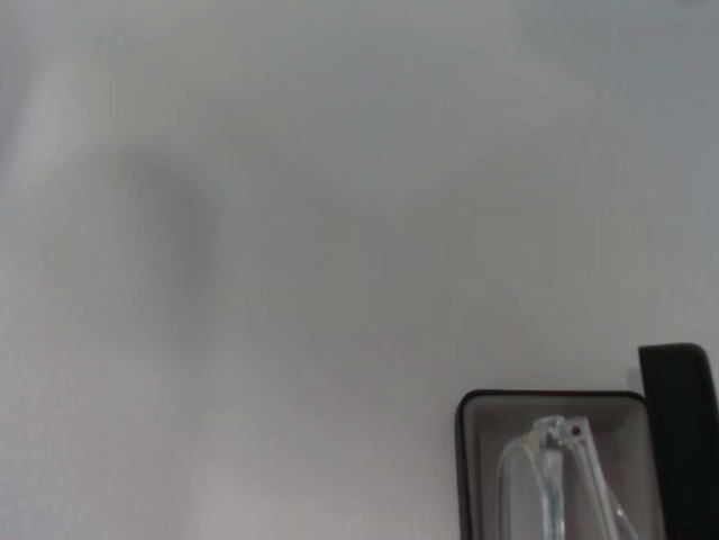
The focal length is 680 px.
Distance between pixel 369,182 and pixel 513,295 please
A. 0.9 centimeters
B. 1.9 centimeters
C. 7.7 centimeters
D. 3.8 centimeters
C

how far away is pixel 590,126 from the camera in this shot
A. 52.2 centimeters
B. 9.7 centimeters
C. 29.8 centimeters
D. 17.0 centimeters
C

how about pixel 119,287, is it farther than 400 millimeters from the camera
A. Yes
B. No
B

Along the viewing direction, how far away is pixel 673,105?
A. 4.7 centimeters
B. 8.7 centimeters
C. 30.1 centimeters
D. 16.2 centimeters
C

